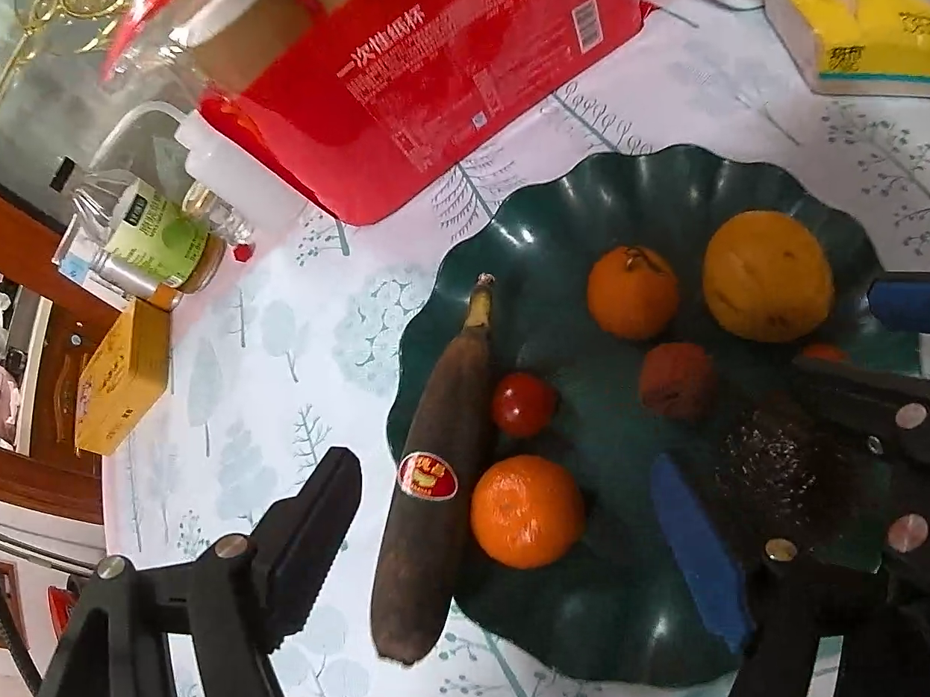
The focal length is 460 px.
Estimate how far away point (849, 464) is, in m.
0.10
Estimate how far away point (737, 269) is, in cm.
15.1
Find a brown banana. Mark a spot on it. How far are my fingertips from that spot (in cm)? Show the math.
Where the fingertips would meet: at (500, 455), depth ≈ 13.1 cm
Brown banana: at (439, 471), depth ≈ 17.2 cm
Forward = object depth − fingertip depth = 17.2 − 13.1 = 4.1 cm
Right of the fingertips ≈ -2.4 cm
Down from the fingertips ≈ 1.8 cm
Total distance = √(forward² + right² + down²) = √(4.1² + (-2.4)² + 1.8²) = 5.1 cm
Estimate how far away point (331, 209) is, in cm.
28.9
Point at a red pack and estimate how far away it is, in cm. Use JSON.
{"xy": [364, 6], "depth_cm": 16.9}
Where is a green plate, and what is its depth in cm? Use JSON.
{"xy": [609, 609], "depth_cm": 16.0}
